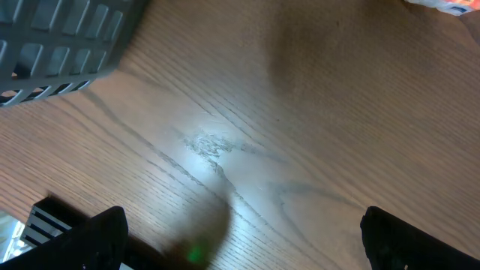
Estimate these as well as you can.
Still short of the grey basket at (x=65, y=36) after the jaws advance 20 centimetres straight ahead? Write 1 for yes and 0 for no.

0

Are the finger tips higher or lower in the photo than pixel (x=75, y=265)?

In the photo, the finger tips appear higher than pixel (x=75, y=265).

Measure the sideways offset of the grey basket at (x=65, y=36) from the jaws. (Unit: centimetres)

Roughly 11.5 centimetres left for the grey basket at (x=65, y=36).

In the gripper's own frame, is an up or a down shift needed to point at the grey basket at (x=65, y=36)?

In the gripper frame, pointing straight at the grey basket at (x=65, y=36) requires the gripper to move up.

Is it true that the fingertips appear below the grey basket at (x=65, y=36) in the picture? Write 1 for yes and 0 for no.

1.

